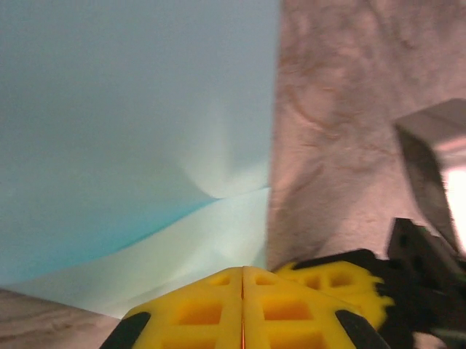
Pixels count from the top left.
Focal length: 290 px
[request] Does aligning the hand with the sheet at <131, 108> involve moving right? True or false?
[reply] False
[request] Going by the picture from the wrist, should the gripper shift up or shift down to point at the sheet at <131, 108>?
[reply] up
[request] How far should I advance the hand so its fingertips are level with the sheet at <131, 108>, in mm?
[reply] 14
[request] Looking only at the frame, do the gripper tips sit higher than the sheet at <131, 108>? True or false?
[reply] False
